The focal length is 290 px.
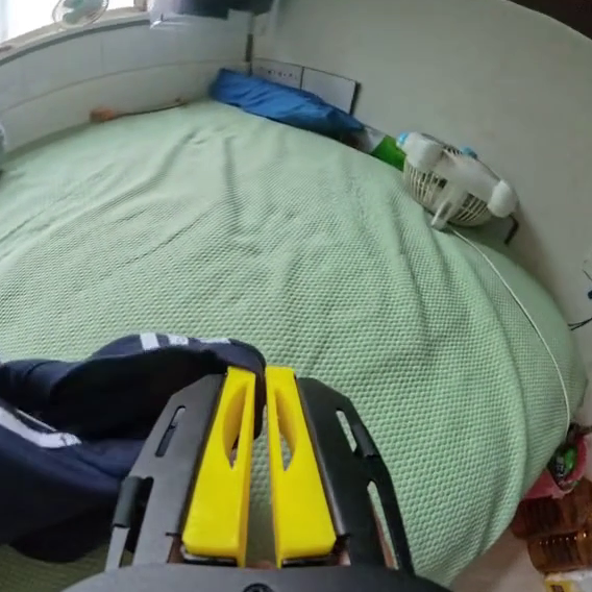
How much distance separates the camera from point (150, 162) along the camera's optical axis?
597 millimetres

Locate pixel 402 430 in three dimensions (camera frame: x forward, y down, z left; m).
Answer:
(0.258, 0.128, -0.110)

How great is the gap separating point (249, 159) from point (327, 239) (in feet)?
1.05

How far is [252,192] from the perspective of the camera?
52.2cm

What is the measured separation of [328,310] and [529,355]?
0.33m

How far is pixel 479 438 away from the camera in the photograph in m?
0.26

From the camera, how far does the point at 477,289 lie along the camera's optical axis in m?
0.41

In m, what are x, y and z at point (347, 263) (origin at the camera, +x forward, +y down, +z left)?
(0.409, -0.047, -0.072)

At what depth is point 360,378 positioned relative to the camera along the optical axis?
0.29 metres

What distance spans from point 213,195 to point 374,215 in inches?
10.95

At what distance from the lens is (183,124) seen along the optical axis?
82.3 cm

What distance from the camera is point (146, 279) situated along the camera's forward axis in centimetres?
32.8

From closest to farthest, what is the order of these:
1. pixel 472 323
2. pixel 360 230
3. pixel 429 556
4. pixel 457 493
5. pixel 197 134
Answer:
pixel 429 556, pixel 457 493, pixel 472 323, pixel 360 230, pixel 197 134

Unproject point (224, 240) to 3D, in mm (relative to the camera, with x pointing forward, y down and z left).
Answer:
(399, -80, 97)

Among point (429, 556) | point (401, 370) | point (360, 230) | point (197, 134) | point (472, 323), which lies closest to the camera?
point (429, 556)

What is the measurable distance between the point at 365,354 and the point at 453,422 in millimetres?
126

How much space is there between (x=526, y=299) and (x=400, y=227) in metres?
0.27

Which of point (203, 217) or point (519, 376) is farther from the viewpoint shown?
point (203, 217)

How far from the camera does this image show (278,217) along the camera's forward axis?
1.562 feet

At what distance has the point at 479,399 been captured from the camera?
11.72 inches

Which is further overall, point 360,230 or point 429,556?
point 360,230

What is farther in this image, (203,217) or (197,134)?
(197,134)

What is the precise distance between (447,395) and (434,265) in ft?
0.71
